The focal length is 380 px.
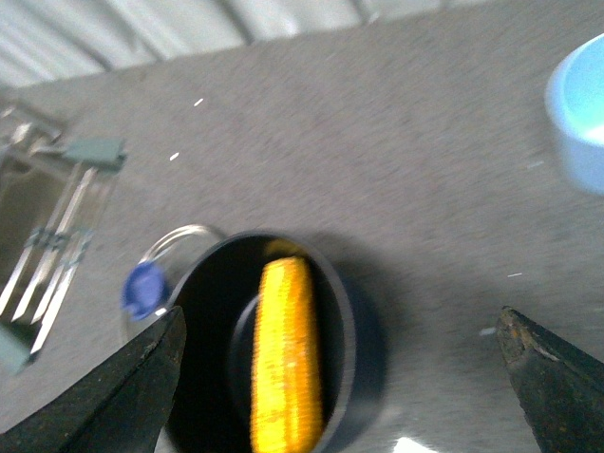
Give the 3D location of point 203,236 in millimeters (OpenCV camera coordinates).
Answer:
(-116, 12, 446)

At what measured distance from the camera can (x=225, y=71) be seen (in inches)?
21.92

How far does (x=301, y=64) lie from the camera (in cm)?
48.1

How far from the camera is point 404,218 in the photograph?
1.097ft

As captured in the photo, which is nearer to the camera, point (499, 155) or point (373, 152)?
point (499, 155)

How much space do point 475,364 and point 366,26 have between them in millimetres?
384

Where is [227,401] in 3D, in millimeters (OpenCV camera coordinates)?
(-67, 157, 335)

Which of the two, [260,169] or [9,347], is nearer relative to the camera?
[260,169]

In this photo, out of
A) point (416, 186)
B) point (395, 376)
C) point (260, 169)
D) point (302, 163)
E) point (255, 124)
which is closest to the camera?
point (395, 376)

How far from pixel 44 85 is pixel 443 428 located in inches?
44.14

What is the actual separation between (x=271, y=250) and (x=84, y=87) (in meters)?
0.720

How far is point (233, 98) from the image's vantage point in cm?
52.4

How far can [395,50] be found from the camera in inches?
16.22

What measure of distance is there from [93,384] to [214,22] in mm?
549

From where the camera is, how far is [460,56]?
368 mm

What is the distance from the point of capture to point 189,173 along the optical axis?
0.509 m

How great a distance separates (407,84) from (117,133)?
1.639 feet

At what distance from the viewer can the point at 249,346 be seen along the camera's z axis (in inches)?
13.71

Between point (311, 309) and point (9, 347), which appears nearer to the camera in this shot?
point (311, 309)

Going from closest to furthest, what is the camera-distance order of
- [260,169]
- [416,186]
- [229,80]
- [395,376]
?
[395,376]
[416,186]
[260,169]
[229,80]

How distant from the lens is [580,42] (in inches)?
12.42

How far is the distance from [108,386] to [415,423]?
25.8cm

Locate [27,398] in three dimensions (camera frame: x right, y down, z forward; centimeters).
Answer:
(-36.2, 22.7, 49.0)
